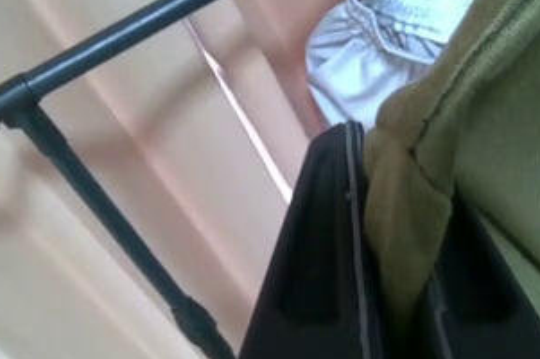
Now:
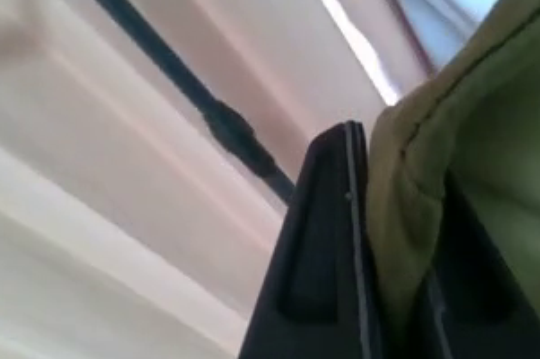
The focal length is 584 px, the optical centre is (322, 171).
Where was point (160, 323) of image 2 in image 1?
out of view
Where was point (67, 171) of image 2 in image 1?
[25, 343]
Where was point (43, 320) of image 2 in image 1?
out of view
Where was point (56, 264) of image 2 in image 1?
out of view
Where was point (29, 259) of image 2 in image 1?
out of view
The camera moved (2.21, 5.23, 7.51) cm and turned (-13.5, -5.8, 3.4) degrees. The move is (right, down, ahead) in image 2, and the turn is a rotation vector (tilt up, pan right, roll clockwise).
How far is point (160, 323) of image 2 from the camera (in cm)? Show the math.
Match in image 1: out of view, so can't triangulate
Depth by eye: about 94.3 cm
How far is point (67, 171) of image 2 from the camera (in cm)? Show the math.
Match in image 1: (25, 343)
Lens distortion: small
Corrected for the turn = (25, 343) rotated by (13.5, 5.8, -3.4) degrees = (112, 211)
Shift in x = 112 - 67 = 45 px
Pixels from centre = 112 - 322 = -210 px
Depth = (focal length * move right - pixels from centre * move ahead) / shift = (584 * 2.21 - (-210) * 7.51) / 45 = (1290.64 - (-1577.1)) / 45 = 2867.74 / 45 = 63.7 cm
